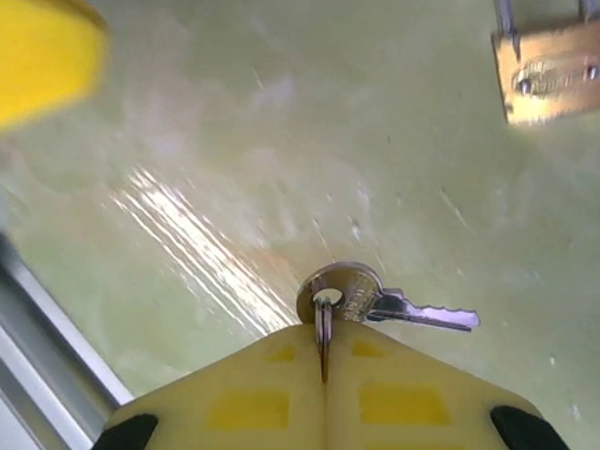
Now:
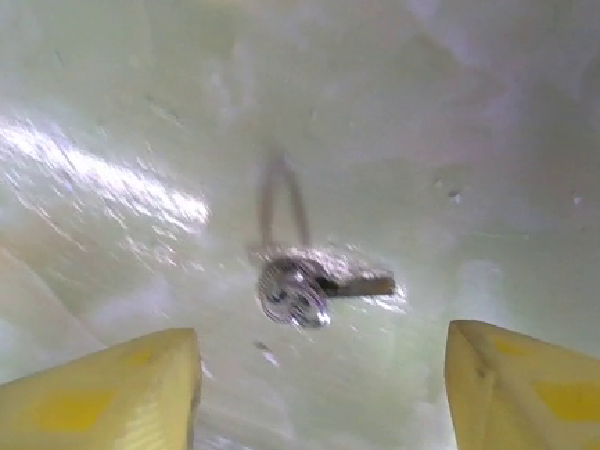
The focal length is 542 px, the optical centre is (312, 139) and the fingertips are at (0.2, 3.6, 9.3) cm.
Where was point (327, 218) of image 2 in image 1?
[557, 331]
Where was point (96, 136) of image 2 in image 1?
[392, 203]
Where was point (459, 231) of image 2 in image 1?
out of view
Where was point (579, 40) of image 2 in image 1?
out of view
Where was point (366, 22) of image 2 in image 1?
out of view
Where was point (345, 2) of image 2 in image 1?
out of view
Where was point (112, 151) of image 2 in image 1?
[400, 218]
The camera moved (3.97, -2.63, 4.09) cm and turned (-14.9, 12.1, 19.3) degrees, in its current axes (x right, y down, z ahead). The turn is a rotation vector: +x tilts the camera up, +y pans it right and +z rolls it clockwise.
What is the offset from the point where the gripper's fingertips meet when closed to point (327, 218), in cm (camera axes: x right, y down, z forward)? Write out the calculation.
Match in image 1: (557, 331)
Lens distortion: small
Without the rotation = (557, 331) rotated by (14.9, -12.1, -19.3) degrees = (446, 114)
Parallax in x = 446 - 327 = 119 px
Pixels from centre = 446 - 312 = 134 px
Depth = (focal length * move right - pixels from centre * move ahead) / parallax = (542 * 3.97 - 134 * 4.09) / 119 = (2151.74 - 548.06) / 119 = 1603.68 / 119 = 13.5 cm
Right of the camera = (x - centre x) * depth / focal length = (327 - 312) * 13.5 / 542 = 0.4 cm
Down from the camera = (y - centre y) * depth / focal length = (218 - 139) * 13.5 / 542 = 2.0 cm
From the fingertips = (right, down, depth) - fingertips = (0.4, 2.0, 13.5) - (0.2, 3.6, 9.3) = (0.2, -1.6, 4.2) cm
Would the fingertips close on that exact spot? no
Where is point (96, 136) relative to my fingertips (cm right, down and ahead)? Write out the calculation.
Match in image 1: (392, 203)
Lens distortion: small
Without the rotation = (392, 203) rotated by (14.9, -12.1, -19.3) degrees = (271, 53)
Parallax in x = 271 - 96 = 175 px
Pixels from centre = 271 - 312 = -41 px
Depth = (focal length * move right - pixels from centre * move ahead) / parallax = (542 * 3.97 - (-41) * 4.09) / 175 = (2151.74 - (-167.69)) / 175 = 2319.43 / 175 = 13.3 cm
Right of the camera = (x - centre x) * depth / focal length = (96 - 312) * 13.3 / 542 = -5.3 cm
Down from the camera = (y - centre y) * depth / focal length = (136 - 139) * 13.3 / 542 = -0.1 cm
From the fingertips = (right, down, depth) - fingertips = (-5.3, -0.1, 13.3) - (0.2, 3.6, 9.3) = (-5.5, -3.7, 4.0) cm
Would the fingertips close on that exact spot? no
